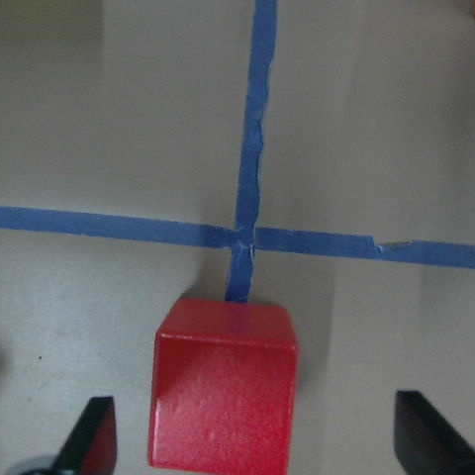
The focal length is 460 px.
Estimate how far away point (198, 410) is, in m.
0.159
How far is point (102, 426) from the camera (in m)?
0.129
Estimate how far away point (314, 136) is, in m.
0.192
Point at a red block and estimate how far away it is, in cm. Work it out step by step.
Location: (226, 356)
Endpoints: (153, 382), (294, 394)
Apparent size = √((294 − 153)² + (394 − 382)²) = 142 px
Actual size ≈ 4.8 cm
Depth = focal length × actual size ÷ apparent size = 460 × 4.8 ÷ 142 = 15.5 cm
